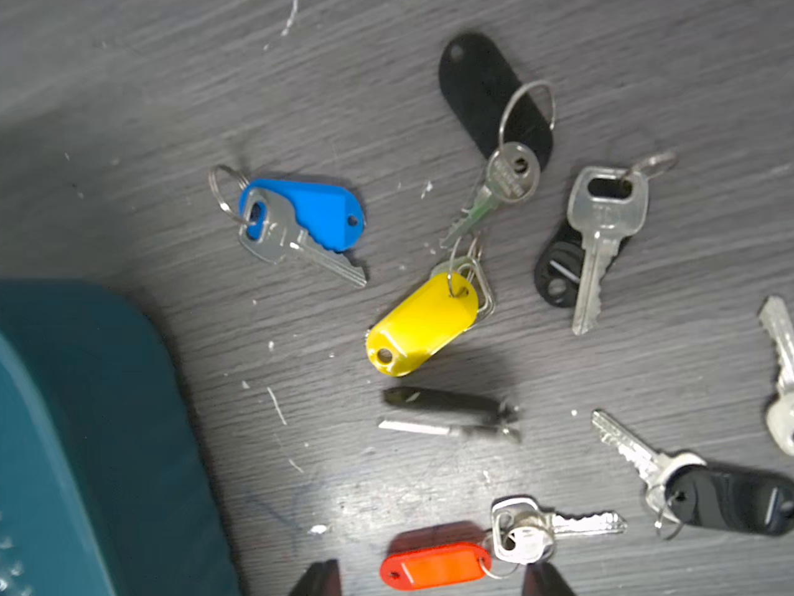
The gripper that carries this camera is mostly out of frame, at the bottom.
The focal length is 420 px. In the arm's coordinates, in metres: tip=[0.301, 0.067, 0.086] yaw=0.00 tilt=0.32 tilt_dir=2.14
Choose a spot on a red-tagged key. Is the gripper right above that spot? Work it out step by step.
Red-tagged key: pixel (436, 565)
Where the gripper would land: (480, 436)
Offset right in the image ≈ -0.017 m
Offset up in the image ≈ -0.053 m
Image right, in the arm's axes = (cos(yaw), sin(yaw)) = (cos(0.00), sin(0.00)) = (1.000, 0.000)
Image up, in the arm's axes = (-sin(yaw), cos(yaw)) = (0.000, 1.000)
Move = offset right × image right + offset up × image up = -0.017 × (1.000, 0.000) + (-0.053) × (0.000, 1.000) = (-0.017, -0.053) m
Target = tip + move = (0.301, 0.067) + (-0.017, -0.053) = (0.284, 0.014) m
Length of the move = √((-0.017)² + (-0.053)²) = 0.056 m
Lined up (within 0.02 m)? 0.056 ≥ 0.02, so no
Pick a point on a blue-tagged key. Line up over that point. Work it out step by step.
Blue-tagged key: pixel (308, 213)
Where the gripper would land: (480, 436)
Offset right in the image ≈ -0.066 m
Offset up in the image ≈ 0.081 m
Image right, in the arm's axes = (cos(yaw), sin(yaw)) = (cos(0.00), sin(0.00)) = (1.000, 0.000)
Image up, in the arm's axes = (-sin(yaw), cos(yaw)) = (0.000, 1.000)
Move = offset right × image right + offset up × image up = -0.066 × (1.000, 0.000) + 0.081 × (0.000, 1.000) = (-0.066, 0.081) m
Target = tip + move = (0.301, 0.067) + (-0.066, 0.081) = (0.235, 0.148) m
Length of the move = √((-0.066)² + 0.081²) = 0.104 m
Lined up before the move (within 0.02 m)? 0.104 ≥ 0.02, so no
